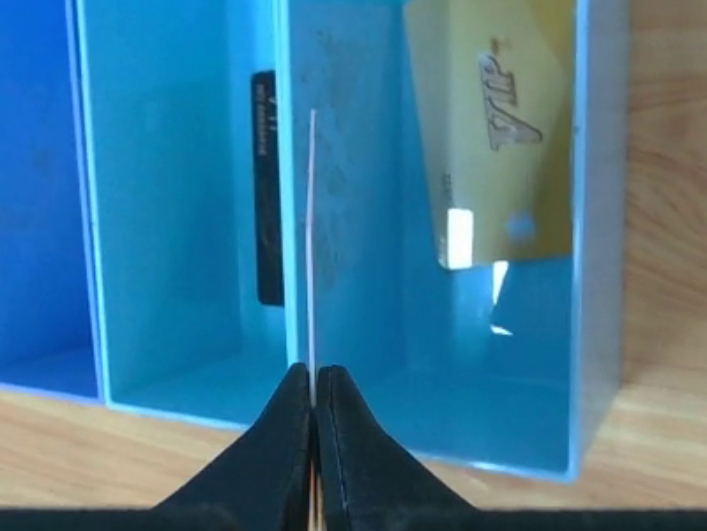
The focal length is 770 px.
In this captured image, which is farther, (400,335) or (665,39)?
(400,335)

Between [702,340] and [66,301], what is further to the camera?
[66,301]

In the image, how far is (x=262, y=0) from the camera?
0.919 feet

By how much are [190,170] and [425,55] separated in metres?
0.09

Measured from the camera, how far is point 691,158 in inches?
8.50

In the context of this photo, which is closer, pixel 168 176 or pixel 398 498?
pixel 398 498

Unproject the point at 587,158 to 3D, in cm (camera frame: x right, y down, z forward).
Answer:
(5.3, -2.4, 17.6)

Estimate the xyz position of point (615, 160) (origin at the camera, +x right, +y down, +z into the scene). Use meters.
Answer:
(0.071, -0.028, 0.210)

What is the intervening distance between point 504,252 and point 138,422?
0.19 m

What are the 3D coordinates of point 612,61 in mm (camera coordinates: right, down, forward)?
(65, -52, 197)

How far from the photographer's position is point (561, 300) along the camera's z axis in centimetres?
23.7

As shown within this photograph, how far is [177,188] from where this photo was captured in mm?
267

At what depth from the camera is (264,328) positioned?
0.29 m

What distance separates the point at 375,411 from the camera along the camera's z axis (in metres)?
0.22

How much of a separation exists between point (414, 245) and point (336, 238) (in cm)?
4.5

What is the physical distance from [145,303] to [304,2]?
11.4cm

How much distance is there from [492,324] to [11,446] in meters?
0.28

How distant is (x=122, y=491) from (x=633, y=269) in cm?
25.1

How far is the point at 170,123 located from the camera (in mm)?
263

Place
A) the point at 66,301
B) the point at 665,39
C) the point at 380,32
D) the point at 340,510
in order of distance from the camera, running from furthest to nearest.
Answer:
the point at 66,301 > the point at 380,32 > the point at 665,39 > the point at 340,510

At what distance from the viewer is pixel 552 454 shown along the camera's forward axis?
18.6 cm

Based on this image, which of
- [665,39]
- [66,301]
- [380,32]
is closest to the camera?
[665,39]

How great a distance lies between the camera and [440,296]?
0.26 meters
